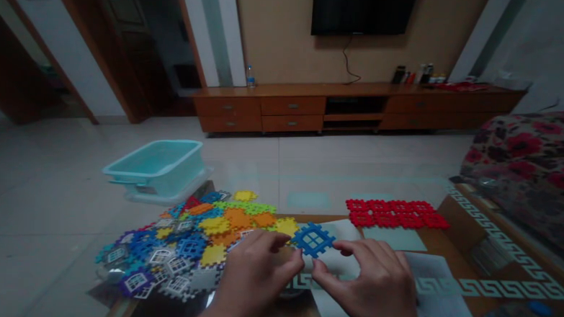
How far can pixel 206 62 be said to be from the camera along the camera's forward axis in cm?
190.4

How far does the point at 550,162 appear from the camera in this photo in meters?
0.826

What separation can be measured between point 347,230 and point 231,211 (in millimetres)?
367

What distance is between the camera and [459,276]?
740 millimetres

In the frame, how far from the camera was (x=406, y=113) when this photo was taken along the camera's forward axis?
185.5 centimetres

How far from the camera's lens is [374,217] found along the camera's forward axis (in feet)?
1.779

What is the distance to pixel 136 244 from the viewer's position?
1.555 feet

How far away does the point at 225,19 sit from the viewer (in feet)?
5.595

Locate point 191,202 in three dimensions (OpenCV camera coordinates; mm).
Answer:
(-254, 164, 619)

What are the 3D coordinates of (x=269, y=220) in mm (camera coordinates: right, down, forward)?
(-30, 199, 532)

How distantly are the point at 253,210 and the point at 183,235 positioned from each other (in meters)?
0.175

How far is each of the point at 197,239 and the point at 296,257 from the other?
276mm

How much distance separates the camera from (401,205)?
583 millimetres

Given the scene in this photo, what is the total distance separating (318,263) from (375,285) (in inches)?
3.12

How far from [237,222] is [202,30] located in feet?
6.511

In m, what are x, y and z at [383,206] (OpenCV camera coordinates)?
(0.267, 0.167, 0.577)

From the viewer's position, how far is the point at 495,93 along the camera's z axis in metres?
1.790

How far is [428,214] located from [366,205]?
14.8 cm
